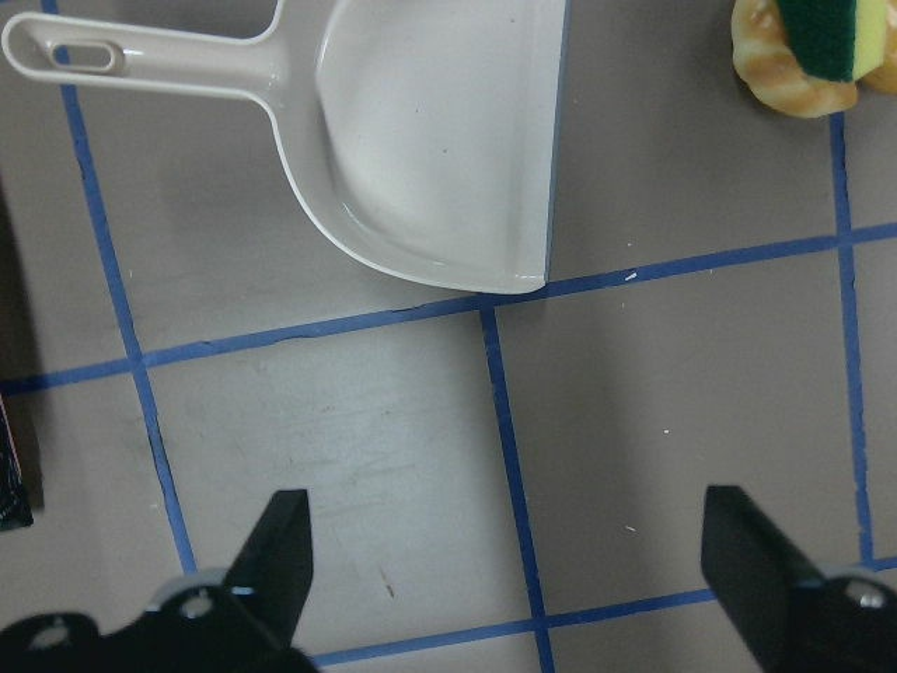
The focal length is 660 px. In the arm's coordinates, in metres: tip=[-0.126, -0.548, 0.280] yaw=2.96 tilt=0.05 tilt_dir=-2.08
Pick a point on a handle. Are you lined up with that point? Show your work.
Handle: at (60, 49)
Spot straight below the gripper: (479, 327)
Gap right in the image ≈ -0.223 m
Gap up in the image ≈ 0.162 m
Image right, in the arm's axes = (cos(yaw), sin(yaw)) = (cos(2.96), sin(2.96)) = (-0.984, 0.181)
Image up, in the arm's axes = (-sin(yaw), cos(yaw)) = (-0.181, -0.984)
Move = gap right · image right + gap up · image up = -0.223 · (-0.984, 0.181) + 0.162 · (-0.181, -0.984) = (0.190, -0.200) m
Target = tip + move = (-0.126, -0.548) + (0.190, -0.200) = (0.064, -0.748) m
Length of the move = √(0.190² + (-0.200)²) = 0.276 m
Lined up (within 0.02 m)? 0.276 ≥ 0.02, so no
